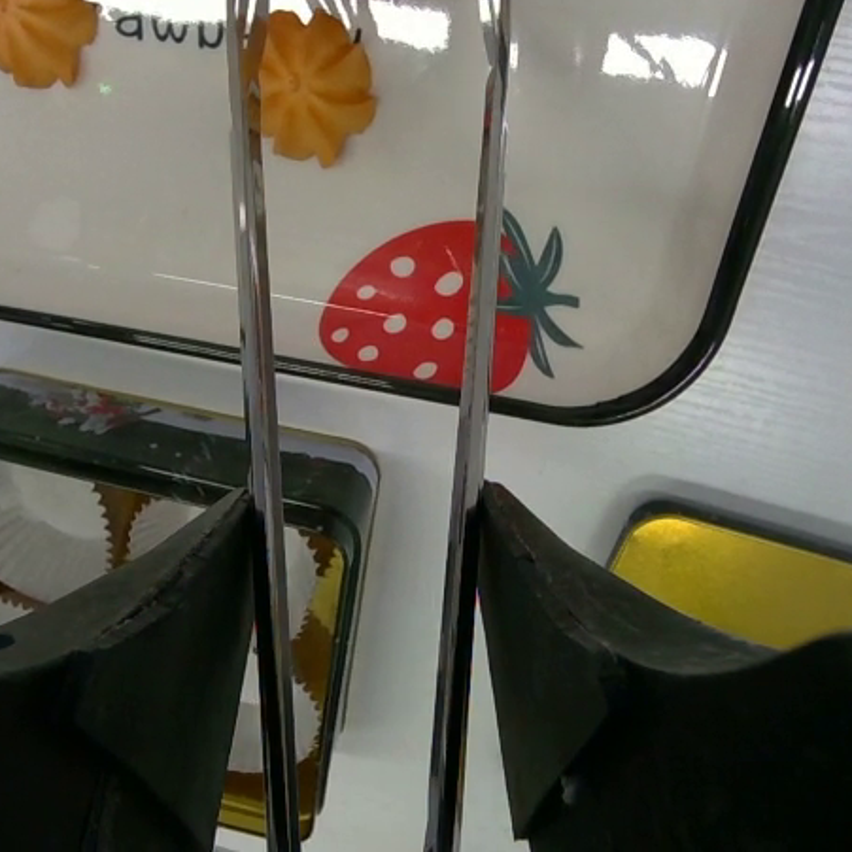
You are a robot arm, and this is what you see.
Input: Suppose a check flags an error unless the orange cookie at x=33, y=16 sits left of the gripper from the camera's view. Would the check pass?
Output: yes
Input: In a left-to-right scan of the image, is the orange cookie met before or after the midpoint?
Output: before
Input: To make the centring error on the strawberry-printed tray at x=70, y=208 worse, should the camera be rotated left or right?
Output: right
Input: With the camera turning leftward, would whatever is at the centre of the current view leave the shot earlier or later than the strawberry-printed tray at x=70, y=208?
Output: earlier
